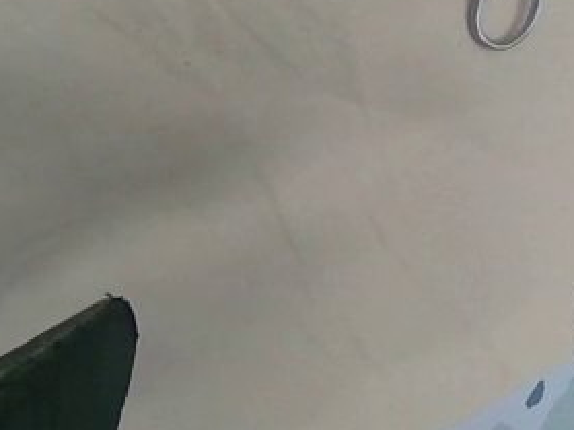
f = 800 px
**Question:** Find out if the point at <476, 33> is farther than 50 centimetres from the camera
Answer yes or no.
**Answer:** No

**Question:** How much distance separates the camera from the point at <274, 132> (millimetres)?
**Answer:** About 210 millimetres

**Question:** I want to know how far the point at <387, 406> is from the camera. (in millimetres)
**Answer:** About 257 millimetres

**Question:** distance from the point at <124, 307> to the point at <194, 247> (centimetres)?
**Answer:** About 6.1 centimetres

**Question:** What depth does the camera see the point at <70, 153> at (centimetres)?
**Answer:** About 19.4 centimetres

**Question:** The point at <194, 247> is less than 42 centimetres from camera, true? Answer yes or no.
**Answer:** Yes

